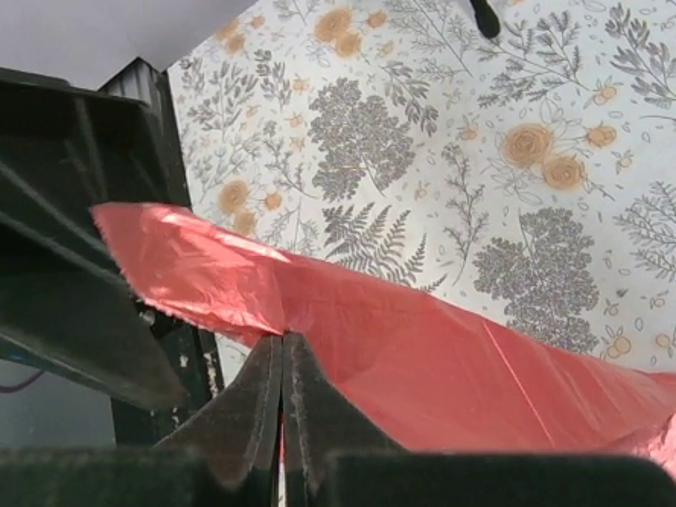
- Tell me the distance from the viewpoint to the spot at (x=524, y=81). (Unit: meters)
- 0.529 m
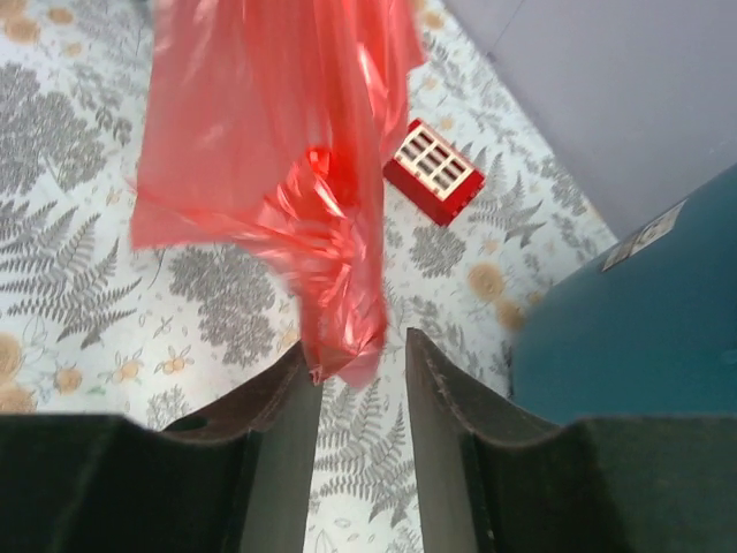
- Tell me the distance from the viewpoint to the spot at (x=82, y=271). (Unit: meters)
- 0.377 m
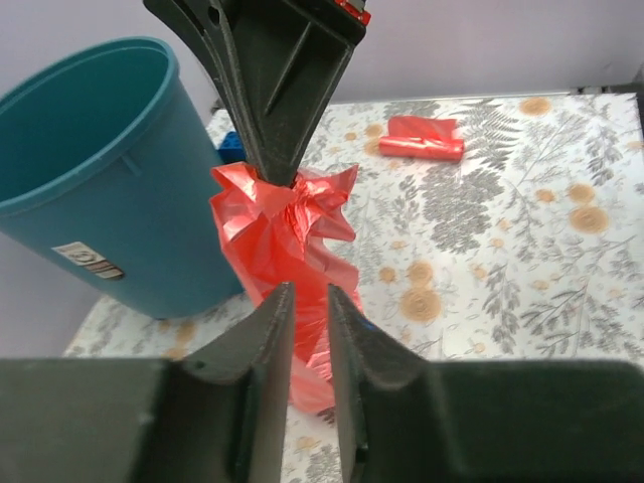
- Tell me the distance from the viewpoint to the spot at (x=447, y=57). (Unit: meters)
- 0.632 m
